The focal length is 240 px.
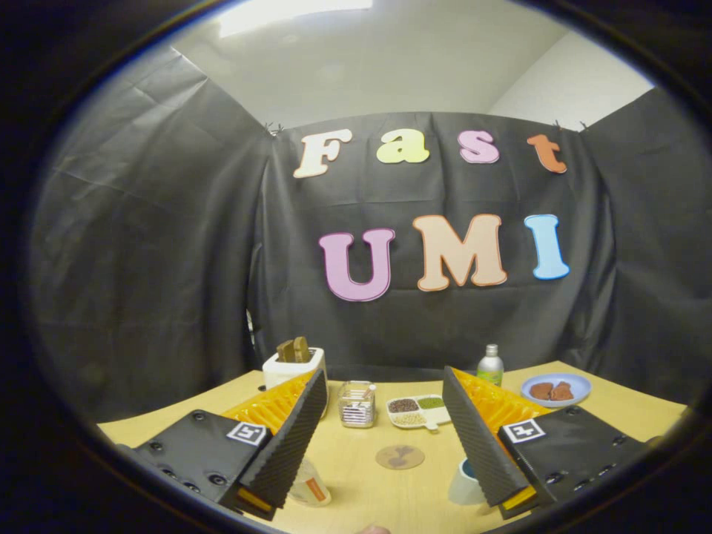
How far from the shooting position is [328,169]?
1008mm

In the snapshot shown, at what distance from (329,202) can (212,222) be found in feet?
1.56

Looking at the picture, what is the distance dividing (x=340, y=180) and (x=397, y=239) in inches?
15.56

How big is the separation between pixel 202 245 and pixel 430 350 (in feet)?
2.94

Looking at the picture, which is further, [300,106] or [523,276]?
[300,106]

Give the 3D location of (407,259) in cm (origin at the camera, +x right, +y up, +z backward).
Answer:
(18.4, 3.3, -85.8)

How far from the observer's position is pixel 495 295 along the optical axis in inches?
29.80

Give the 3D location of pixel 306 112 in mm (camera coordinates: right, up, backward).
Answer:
(-357, 1112, -1216)

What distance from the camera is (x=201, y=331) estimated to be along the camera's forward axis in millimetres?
648

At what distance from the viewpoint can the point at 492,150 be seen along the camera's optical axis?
858mm

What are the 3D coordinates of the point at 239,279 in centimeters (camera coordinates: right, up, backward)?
(-44.6, -5.1, -85.4)

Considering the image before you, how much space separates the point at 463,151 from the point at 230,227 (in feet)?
3.37

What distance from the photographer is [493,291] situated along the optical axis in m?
0.76

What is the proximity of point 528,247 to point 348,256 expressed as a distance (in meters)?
0.69

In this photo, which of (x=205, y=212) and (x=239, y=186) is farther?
(x=239, y=186)

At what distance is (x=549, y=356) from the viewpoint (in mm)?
637

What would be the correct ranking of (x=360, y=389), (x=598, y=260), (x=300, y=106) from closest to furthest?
(x=360, y=389)
(x=598, y=260)
(x=300, y=106)

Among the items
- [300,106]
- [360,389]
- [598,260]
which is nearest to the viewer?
[360,389]

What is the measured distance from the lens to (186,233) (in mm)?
647

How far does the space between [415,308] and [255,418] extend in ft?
2.59

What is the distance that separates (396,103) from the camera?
1.14 meters

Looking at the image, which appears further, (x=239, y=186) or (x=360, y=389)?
(x=239, y=186)

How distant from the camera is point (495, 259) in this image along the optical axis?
2.556 feet
